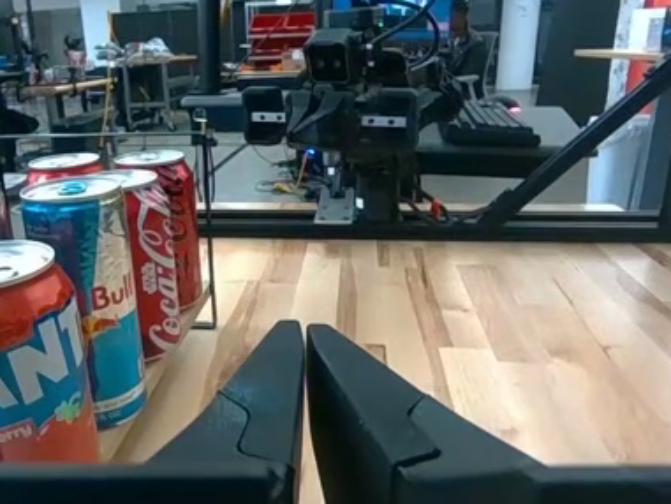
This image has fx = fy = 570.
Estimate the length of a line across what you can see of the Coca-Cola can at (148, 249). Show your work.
Real size ≈ 13.2 cm
Edge pixels: (128, 170), (174, 347)
Size in the image = sqrt((174 - 128)^2 + (347 - 170)^2) = 183 px
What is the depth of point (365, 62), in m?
0.608
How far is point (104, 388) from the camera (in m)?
0.318
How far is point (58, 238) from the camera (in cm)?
28.6
